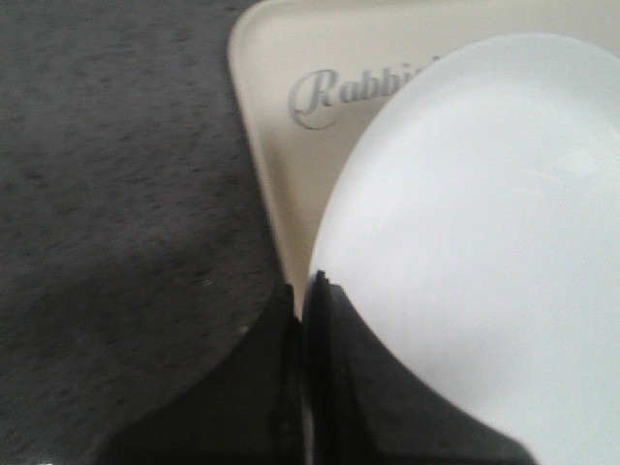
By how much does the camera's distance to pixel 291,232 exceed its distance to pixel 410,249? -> 63 mm
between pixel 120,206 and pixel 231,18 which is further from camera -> Pixel 231,18
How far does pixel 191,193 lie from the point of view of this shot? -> 221 mm
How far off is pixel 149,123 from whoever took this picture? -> 223 mm
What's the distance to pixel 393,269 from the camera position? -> 164 mm
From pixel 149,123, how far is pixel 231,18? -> 73 mm
